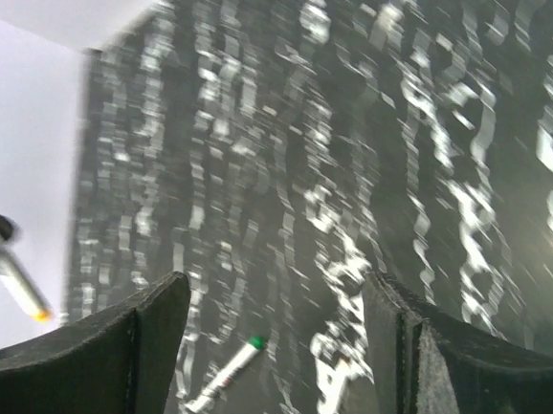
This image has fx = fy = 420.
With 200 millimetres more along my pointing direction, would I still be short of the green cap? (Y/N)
N
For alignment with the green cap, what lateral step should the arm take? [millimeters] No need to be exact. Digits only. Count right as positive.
-27
